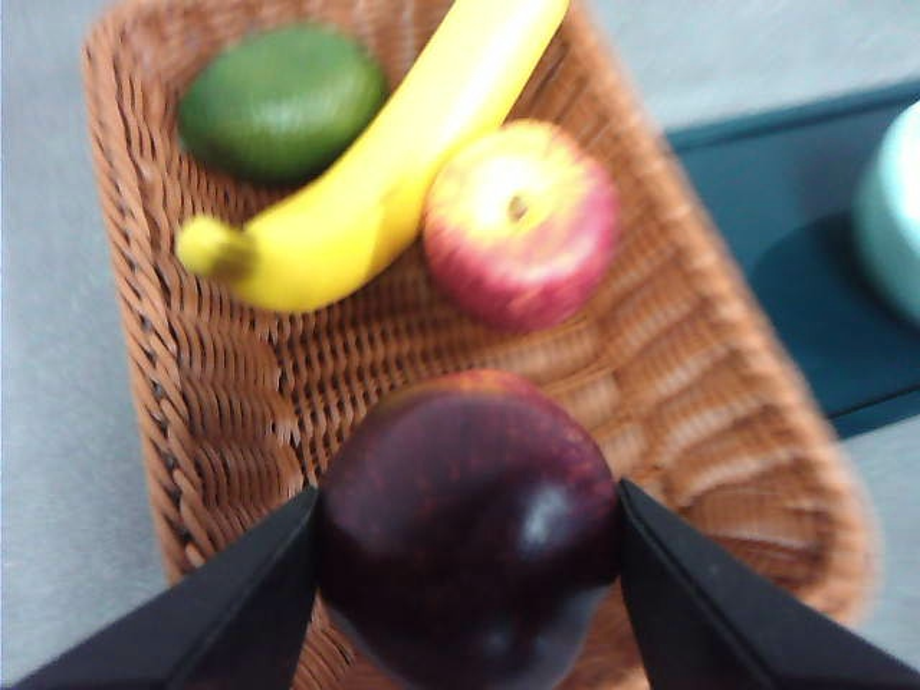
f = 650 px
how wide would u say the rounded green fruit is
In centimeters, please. 7.2
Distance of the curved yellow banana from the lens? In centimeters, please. 23.7
